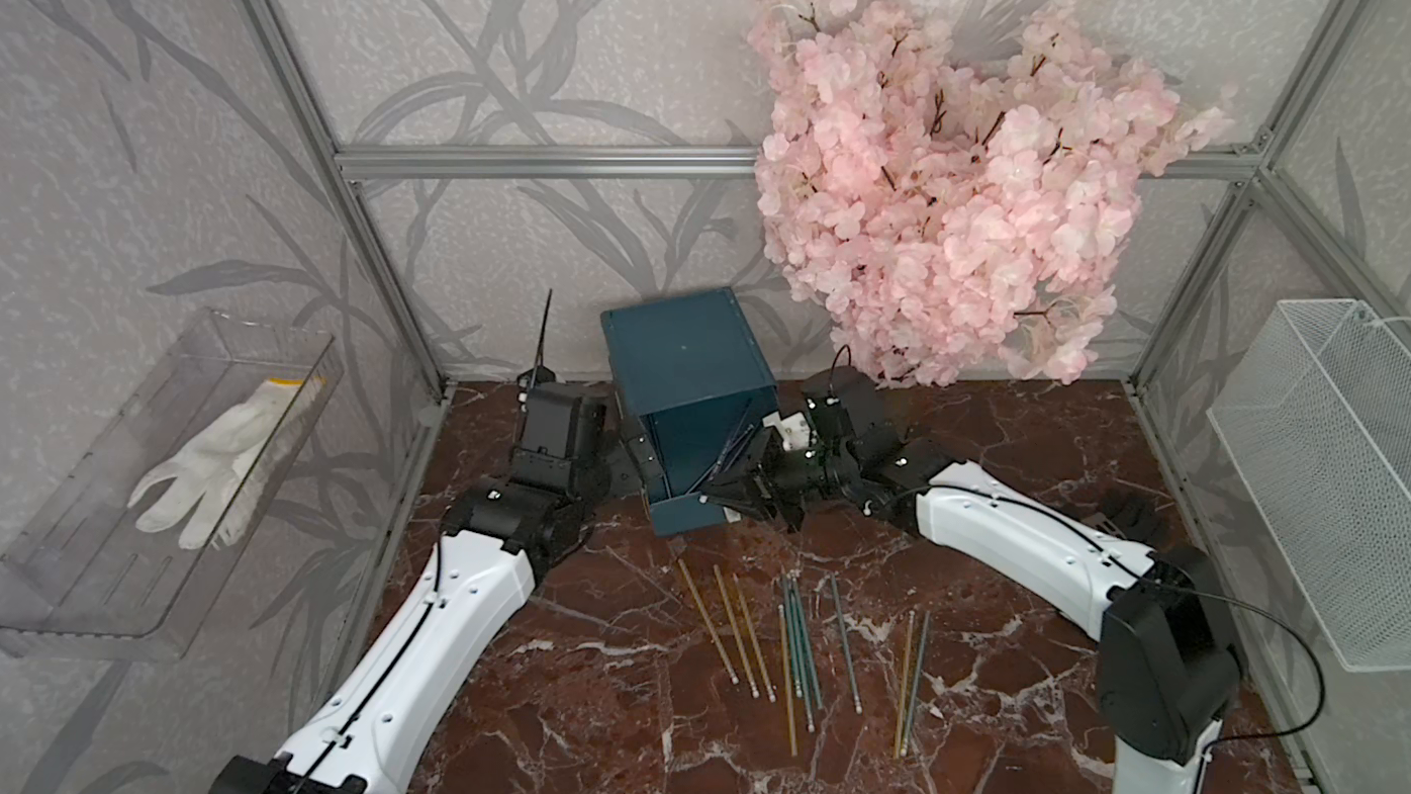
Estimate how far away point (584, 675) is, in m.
0.913
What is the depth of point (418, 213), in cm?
103.7
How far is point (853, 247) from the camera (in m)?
0.734
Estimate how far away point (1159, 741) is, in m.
0.502
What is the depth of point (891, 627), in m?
0.952
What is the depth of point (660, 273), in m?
1.121
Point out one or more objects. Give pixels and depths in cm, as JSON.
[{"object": "green pencil beside yellow", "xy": [907, 736], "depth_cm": 86.0}, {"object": "green pencil bundle", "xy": [801, 636], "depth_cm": 93.7}, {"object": "yellow pencil", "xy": [912, 616], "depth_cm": 96.0}, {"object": "pink blossom artificial tree", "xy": [943, 225], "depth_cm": 63.5}, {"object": "white glove", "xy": [221, 473], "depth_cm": 69.0}]
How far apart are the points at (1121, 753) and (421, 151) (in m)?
1.016
